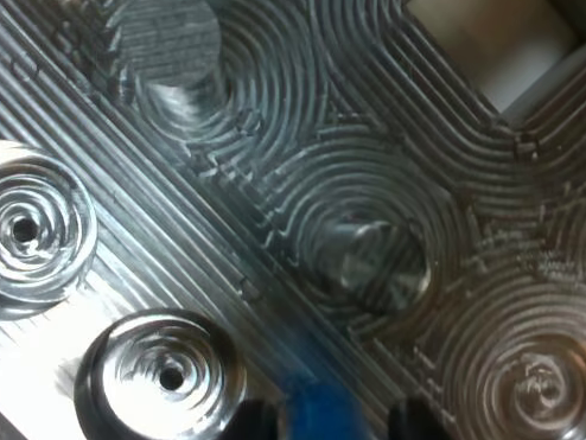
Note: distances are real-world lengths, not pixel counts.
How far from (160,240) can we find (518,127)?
9.0 centimetres

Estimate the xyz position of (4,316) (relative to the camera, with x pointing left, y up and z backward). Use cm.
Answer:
(6.7, -2.2, -16.8)

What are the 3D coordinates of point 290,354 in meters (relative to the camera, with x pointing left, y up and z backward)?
(0.001, -0.032, -0.172)

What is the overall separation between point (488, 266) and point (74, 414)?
0.343ft

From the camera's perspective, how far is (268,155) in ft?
0.56

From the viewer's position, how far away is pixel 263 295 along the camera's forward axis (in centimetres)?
17.1

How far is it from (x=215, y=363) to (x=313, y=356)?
0.078 feet

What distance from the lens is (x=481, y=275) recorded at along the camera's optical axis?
17.5 centimetres

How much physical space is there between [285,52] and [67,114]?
0.05 meters

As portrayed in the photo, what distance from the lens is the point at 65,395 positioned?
0.553 ft

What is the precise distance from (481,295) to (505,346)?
0.01 m

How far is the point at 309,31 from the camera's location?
0.560 ft

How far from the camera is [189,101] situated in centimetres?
16.9

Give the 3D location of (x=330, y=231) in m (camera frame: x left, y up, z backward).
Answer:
(-0.009, -0.003, -0.171)

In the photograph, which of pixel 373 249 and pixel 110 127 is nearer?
pixel 373 249

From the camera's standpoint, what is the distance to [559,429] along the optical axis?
0.18 metres

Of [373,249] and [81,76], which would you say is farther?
[81,76]

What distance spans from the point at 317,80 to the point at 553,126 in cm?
5.8

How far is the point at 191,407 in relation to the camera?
174 mm

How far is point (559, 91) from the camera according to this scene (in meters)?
0.18

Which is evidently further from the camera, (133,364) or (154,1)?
(133,364)
